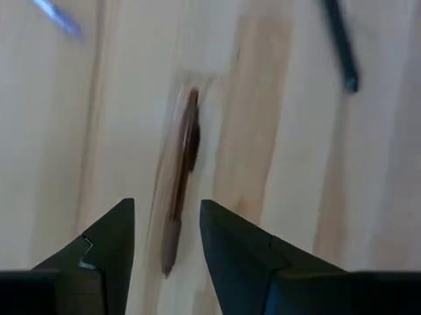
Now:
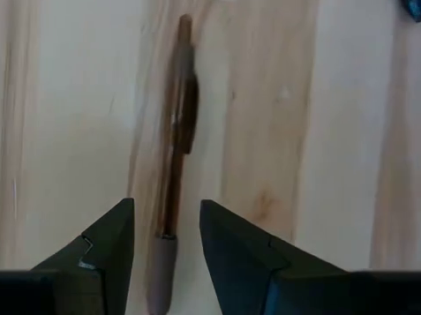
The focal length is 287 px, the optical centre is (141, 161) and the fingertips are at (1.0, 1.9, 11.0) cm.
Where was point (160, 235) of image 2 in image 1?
[172, 218]
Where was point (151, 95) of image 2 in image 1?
[170, 134]
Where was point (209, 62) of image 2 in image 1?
[209, 115]
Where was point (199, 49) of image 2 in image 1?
[203, 108]
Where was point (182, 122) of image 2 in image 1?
[188, 152]
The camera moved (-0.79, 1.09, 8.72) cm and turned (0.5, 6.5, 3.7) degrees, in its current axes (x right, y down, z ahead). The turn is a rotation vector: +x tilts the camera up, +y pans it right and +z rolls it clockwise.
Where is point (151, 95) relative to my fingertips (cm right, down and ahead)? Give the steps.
In image 1: (170, 134)
Lens distortion: small
Without the rotation = (170, 134) rotated by (-0.5, -6.5, -3.7) degrees = (136, 136)
Parallax in y = 136 - 95 = 41 px
Pixels from centre = 136 - 161 = -25 px
Depth = (focal length · move down - pixels from centre · move ahead) / parallax = (287 · 1.09 - (-25) · 8.72) / 41 = (312.83 - (-218)) / 41 = 530.83 / 41 = 12.9 cm
Right of the camera = (x - centre x) · depth / focal length = (151 - 141) · 12.9 / 287 = 0.4 cm
Down from the camera = (y - centre y) · depth / focal length = (95 - 161) · 12.9 / 287 = -3.0 cm
From the fingertips = (right, down, depth) - fingertips = (0.4, -3.0, 12.9) - (1.0, 1.9, 11.0) = (-0.6, -4.9, 1.9) cm
If I closed now, would that point be between the fingertips? no
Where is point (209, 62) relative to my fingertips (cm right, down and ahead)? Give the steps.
In image 1: (209, 115)
Lens distortion: small
Without the rotation = (209, 115) rotated by (-0.5, -6.5, -3.7) degrees = (172, 115)
Parallax in y = 115 - 62 = 53 px
Pixels from centre = 115 - 161 = -46 px
Depth = (focal length · move down - pixels from centre · move ahead) / parallax = (287 · 1.09 - (-46) · 8.72) / 53 = (312.83 - (-401.12)) / 53 = 713.95 / 53 = 13.5 cm
Right of the camera = (x - centre x) · depth / focal length = (209 - 141) · 13.5 / 287 = 3.2 cm
Down from the camera = (y - centre y) · depth / focal length = (62 - 161) · 13.5 / 287 = -4.7 cm
From the fingertips = (right, down, depth) - fingertips = (3.2, -4.7, 13.5) - (1.0, 1.9, 11.0) = (2.2, -6.6, 2.5) cm
If I closed now, would that point be between the fingertips? no
